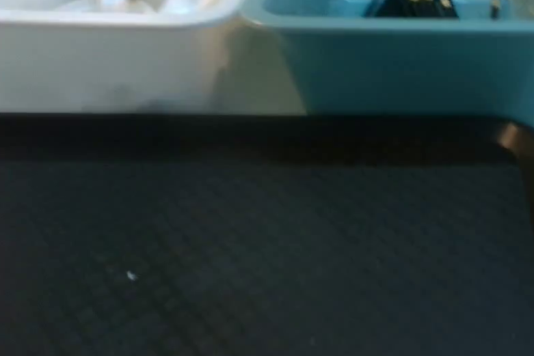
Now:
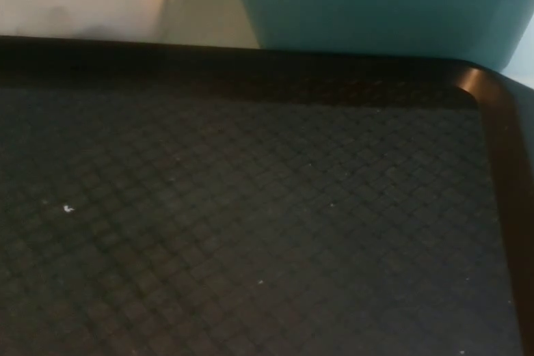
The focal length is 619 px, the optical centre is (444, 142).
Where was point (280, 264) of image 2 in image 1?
[330, 324]
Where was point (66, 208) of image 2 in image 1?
[130, 275]
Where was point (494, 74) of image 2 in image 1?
[531, 130]
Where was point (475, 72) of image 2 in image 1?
[513, 129]
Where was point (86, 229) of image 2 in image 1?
[149, 295]
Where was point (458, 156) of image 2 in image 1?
[499, 212]
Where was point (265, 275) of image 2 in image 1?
[316, 335]
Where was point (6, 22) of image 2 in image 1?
[75, 101]
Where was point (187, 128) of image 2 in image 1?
[241, 193]
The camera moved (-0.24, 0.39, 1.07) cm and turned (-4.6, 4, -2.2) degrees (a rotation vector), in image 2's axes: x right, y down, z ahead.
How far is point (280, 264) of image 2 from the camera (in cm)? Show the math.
Match in image 1: (330, 324)
Lens distortion: small
Without the rotation = (330, 324) rotated by (4.6, -4, 2.2) degrees = (281, 268)
Parallax in y = 268 - 264 = 4 px, too small to triangulate
Depth by eye: about 28.0 cm
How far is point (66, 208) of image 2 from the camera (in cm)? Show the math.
Match in image 1: (130, 275)
Lens distortion: small
Without the rotation = (130, 275) rotated by (4.6, -4, 2.2) degrees = (74, 215)
Parallax in x = 74 - 66 = 8 px, too small to triangulate
Depth by eye: about 29.5 cm
